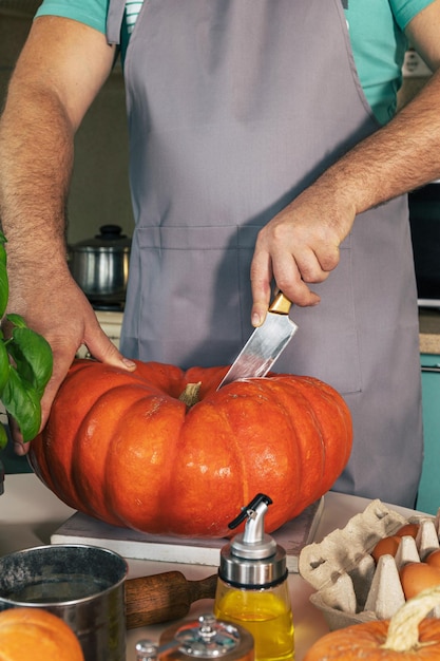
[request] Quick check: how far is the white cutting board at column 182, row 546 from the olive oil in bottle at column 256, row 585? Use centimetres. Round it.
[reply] 30 cm
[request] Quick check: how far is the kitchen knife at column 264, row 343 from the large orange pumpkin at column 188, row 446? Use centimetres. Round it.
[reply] 22 cm
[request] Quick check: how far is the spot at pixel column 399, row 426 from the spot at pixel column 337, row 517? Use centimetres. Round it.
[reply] 39 cm
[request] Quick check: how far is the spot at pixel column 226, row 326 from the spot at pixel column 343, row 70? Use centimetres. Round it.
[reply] 37 cm
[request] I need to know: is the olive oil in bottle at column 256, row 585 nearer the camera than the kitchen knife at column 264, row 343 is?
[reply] Yes
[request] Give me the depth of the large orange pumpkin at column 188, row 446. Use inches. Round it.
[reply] 54 in
